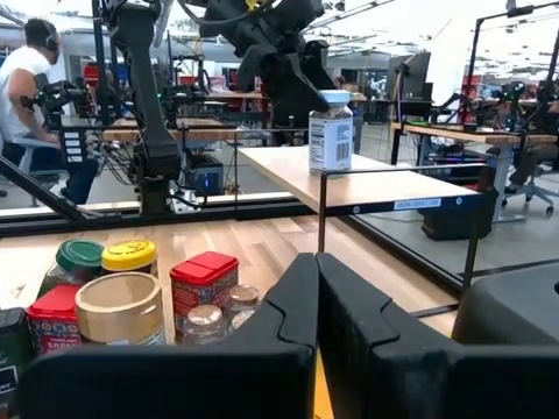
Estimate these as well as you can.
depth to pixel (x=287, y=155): 67.8 centimeters
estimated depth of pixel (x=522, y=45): 339.4 centimeters
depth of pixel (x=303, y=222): 78.3 centimeters
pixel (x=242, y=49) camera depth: 48.1 centimeters
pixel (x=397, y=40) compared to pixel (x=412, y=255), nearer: pixel (x=412, y=255)
